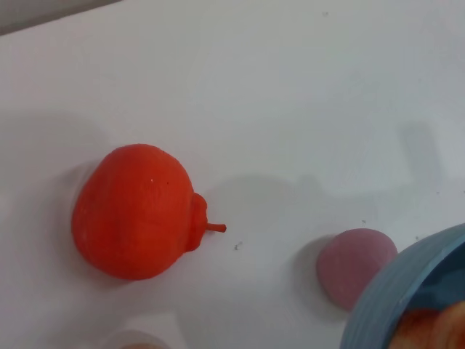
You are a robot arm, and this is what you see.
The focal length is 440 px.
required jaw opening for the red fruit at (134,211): 8 cm
